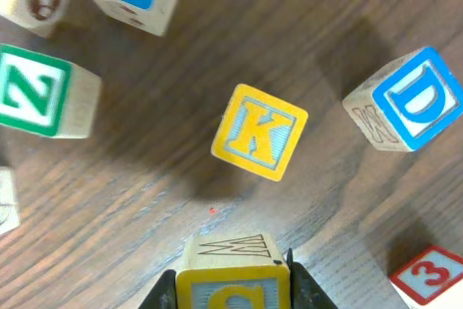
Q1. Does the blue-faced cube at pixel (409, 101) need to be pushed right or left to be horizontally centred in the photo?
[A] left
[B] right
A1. [A]

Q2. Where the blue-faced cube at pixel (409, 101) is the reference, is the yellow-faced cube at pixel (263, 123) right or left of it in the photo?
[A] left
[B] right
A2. [A]

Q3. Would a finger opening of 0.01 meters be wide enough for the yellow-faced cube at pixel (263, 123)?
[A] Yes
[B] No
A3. [B]

